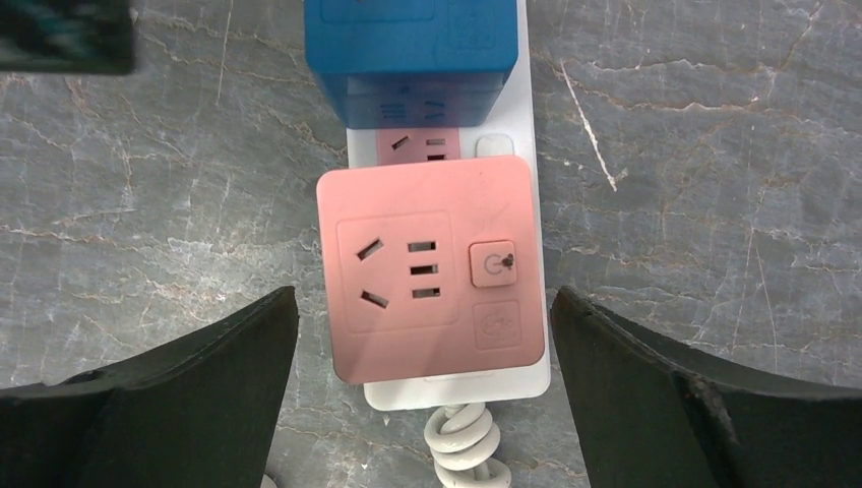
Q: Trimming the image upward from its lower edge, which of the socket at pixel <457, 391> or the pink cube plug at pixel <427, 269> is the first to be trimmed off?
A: The socket.
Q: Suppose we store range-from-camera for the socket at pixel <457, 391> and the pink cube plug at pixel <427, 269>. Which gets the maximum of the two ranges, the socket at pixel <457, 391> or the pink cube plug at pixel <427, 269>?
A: The socket.
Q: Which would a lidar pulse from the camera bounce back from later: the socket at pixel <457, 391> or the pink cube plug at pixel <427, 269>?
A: The socket.
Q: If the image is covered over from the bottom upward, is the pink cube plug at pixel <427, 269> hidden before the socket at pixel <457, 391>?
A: No.
